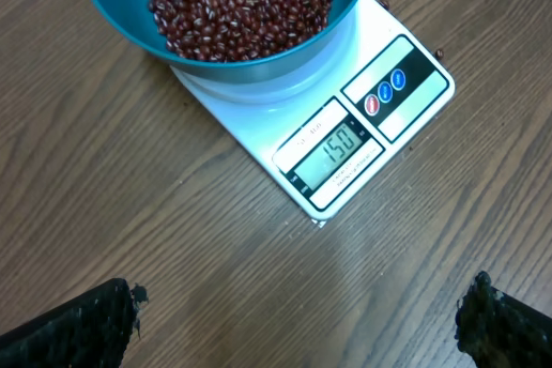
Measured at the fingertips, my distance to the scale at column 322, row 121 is 18 centimetres.
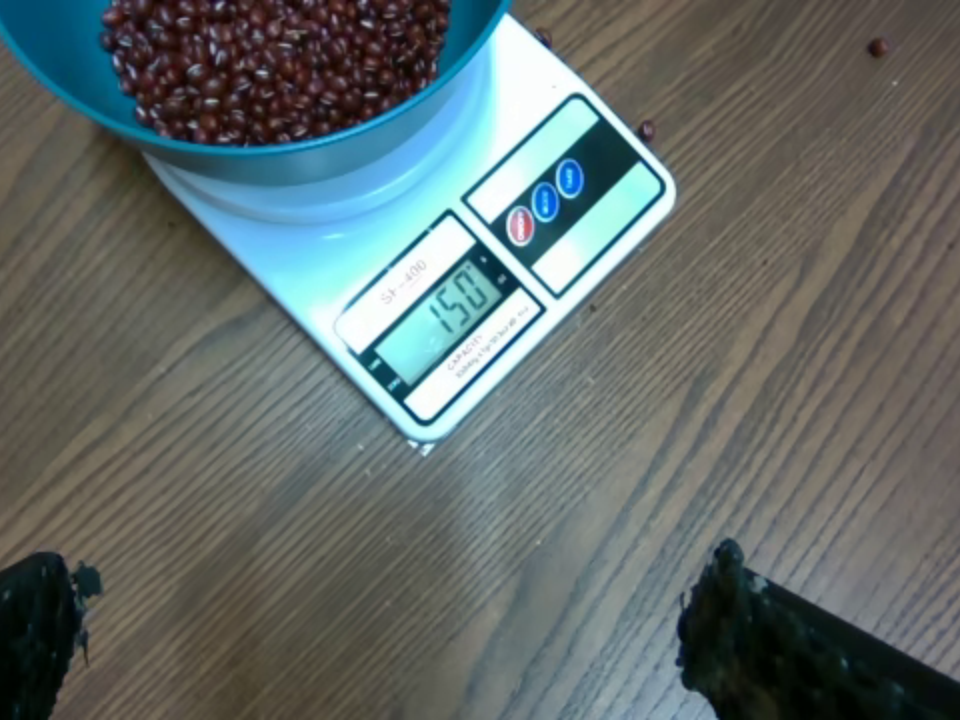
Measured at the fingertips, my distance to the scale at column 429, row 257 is 18 centimetres.
